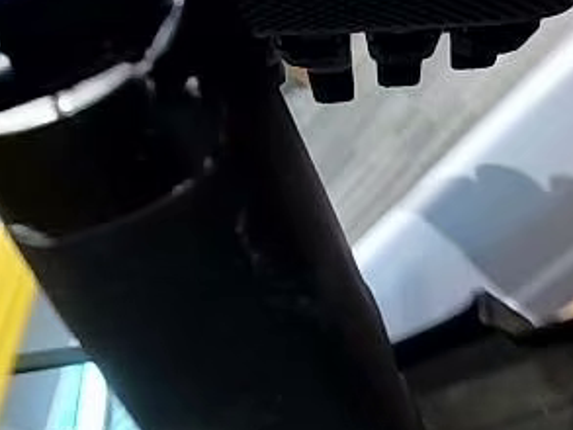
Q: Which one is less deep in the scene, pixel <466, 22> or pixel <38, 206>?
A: pixel <38, 206>
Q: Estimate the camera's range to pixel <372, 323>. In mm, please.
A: 63
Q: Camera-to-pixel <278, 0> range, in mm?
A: 64
